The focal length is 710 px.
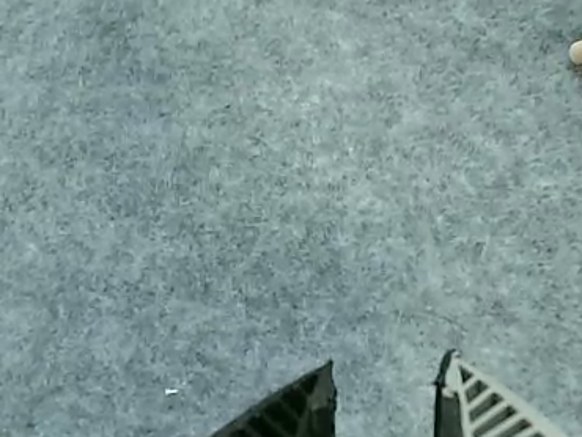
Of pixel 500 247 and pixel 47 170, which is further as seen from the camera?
pixel 47 170

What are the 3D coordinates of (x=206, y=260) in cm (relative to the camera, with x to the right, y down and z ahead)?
(-2.2, 1.1, 18.8)

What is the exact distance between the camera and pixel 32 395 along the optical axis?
0.190 meters

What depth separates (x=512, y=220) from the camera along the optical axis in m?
0.168

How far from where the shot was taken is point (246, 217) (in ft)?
0.619

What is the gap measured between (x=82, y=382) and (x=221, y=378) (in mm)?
37

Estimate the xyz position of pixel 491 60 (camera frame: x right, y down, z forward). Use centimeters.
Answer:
(5.1, -4.1, 18.2)

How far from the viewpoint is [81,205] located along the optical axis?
0.204 metres

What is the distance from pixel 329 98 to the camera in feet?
0.632

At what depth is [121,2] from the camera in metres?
0.221

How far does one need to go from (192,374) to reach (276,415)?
6.6 cm

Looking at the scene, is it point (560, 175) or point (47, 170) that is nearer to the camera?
point (560, 175)

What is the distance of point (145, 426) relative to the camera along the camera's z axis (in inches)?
7.05

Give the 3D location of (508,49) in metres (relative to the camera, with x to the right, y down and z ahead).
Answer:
(0.056, -0.043, 0.182)

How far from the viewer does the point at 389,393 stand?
16.4cm

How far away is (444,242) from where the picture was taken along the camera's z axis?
17.1 centimetres

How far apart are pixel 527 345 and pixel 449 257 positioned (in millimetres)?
28

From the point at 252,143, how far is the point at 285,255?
0.108 ft

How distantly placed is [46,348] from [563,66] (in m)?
0.152

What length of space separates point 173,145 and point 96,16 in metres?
0.050
